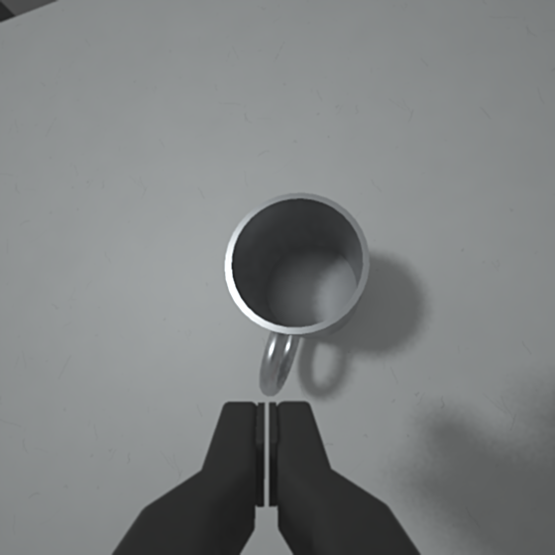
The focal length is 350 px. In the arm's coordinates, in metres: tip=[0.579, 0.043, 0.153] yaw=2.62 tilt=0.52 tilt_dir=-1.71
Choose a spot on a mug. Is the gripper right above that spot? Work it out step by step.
Mug: at (296, 275)
Going straight down, the gripper lands at: (314, 378)
Error right in the image ≈ -0.011 m
Error up in the image ≈ 0.074 m
Image right, in the arm's axes = (cos(yaw), sin(yaw)) = (cos(2.62), sin(2.62)) = (-0.867, 0.498)
Image up, in the arm's axes = (-sin(yaw), cos(yaw)) = (-0.498, -0.867)
Move = error right × image right + error up × image up = -0.011 × (-0.867, 0.498) + 0.074 × (-0.498, -0.867) = (-0.027, -0.070) m
Goal = tip + move = (0.579, 0.043) + (-0.027, -0.070) = (0.552, -0.027) m
Length of the move = √((-0.027)² + (-0.070)²) = 0.075 m
Lined up (within 0.02 m)? 0.075 ≥ 0.02, so no
